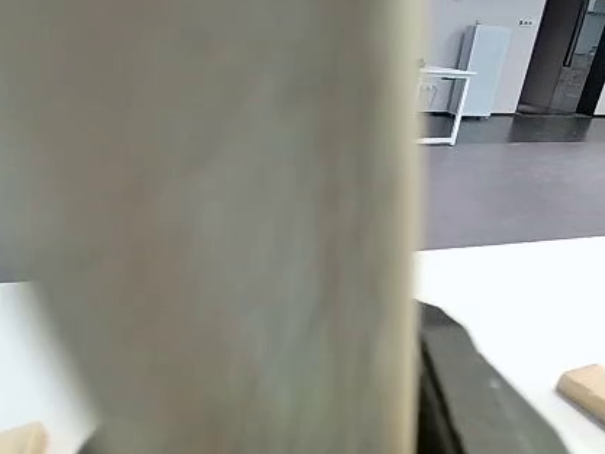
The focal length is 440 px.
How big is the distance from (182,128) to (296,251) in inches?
0.69

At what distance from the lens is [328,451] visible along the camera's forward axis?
5.4 cm

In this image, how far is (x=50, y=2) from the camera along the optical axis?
0.044 meters

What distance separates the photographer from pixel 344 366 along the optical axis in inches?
2.03

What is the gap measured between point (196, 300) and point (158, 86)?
23mm

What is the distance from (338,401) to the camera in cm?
5.2

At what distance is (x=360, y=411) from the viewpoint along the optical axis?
0.174ft

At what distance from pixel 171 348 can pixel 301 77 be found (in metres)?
0.033

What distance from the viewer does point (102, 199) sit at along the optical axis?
0.155ft

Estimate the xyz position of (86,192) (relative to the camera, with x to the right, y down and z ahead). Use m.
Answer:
(-0.023, -0.004, 0.047)

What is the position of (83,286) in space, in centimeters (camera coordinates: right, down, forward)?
(-2.5, 0.7, 4.9)

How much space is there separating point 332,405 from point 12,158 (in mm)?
45

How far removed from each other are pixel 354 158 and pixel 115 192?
0.085 ft

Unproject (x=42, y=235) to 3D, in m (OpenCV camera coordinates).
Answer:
(-0.029, 0.001, 0.049)

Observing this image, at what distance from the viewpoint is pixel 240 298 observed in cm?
4.9

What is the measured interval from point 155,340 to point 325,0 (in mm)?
40

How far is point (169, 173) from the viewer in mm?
47

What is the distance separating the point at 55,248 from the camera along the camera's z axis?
49 millimetres
